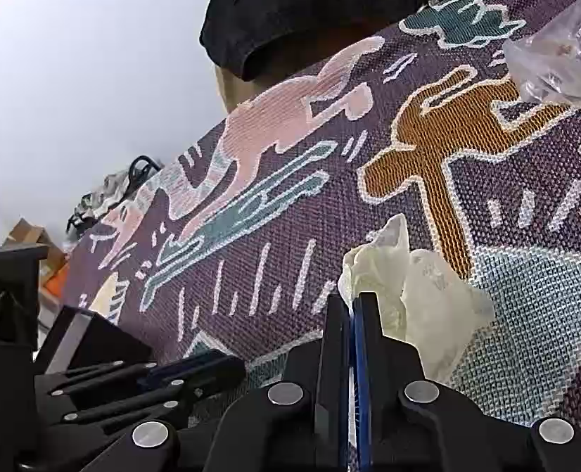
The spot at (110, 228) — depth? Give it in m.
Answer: 0.594 m
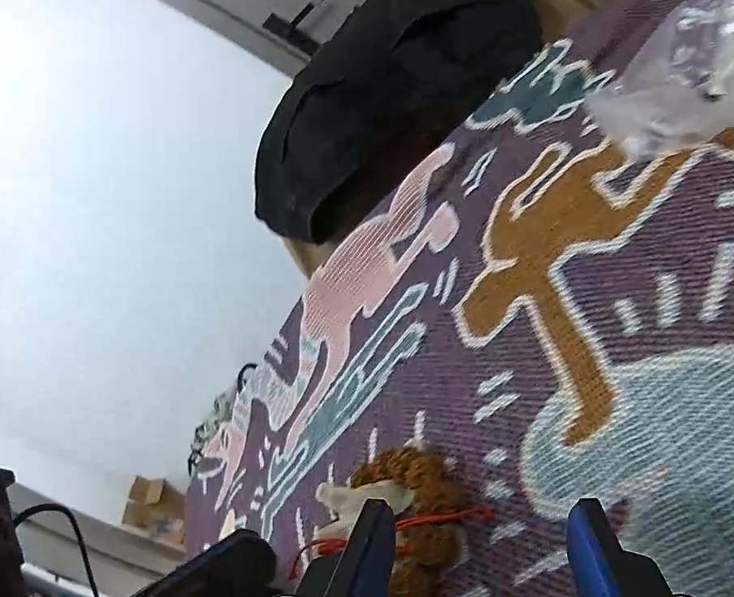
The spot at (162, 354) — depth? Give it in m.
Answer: 2.022 m
